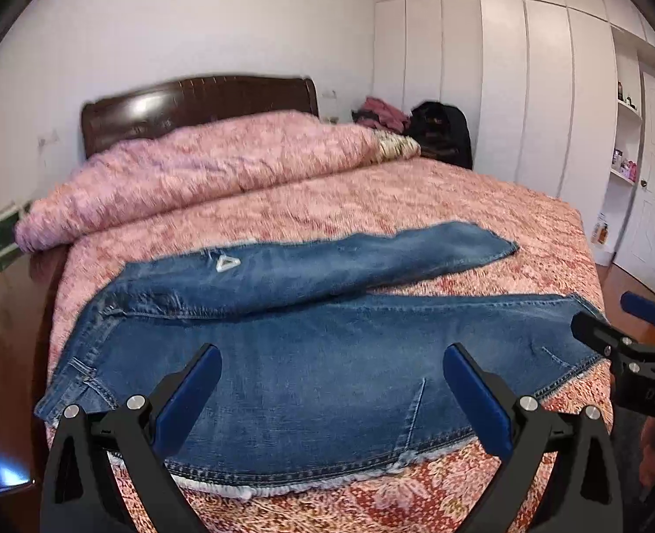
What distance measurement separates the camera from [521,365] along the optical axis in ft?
0.76

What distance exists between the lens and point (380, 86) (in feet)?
7.84

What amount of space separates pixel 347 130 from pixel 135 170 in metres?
0.90

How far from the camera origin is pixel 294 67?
71.76 inches

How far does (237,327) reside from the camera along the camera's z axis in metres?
0.29

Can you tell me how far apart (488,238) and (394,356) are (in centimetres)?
40.4

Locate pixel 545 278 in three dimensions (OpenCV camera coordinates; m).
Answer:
(0.410, 0.020, 0.383)

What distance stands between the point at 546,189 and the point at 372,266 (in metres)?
2.21

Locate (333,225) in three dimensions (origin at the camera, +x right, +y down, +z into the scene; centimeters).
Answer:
(1.3, -8.5, 56.0)

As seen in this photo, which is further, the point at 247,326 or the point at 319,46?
the point at 319,46

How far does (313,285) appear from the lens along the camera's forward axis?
33.1 centimetres

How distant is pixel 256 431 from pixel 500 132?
8.102 ft

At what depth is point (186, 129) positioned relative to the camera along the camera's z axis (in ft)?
3.99

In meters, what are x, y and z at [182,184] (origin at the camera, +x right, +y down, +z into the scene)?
(-0.417, -0.238, 0.671)

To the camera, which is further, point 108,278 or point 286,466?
point 108,278

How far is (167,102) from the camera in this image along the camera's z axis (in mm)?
1285

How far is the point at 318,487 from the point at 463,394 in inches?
5.62

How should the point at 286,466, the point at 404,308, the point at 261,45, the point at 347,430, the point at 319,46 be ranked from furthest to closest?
the point at 319,46
the point at 261,45
the point at 404,308
the point at 347,430
the point at 286,466

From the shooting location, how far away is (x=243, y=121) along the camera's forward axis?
1389mm

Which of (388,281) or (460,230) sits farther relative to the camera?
(460,230)

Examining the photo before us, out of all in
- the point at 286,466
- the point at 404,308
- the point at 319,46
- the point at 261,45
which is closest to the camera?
the point at 286,466

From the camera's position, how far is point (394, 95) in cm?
232.9

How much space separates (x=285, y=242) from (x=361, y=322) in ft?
0.75
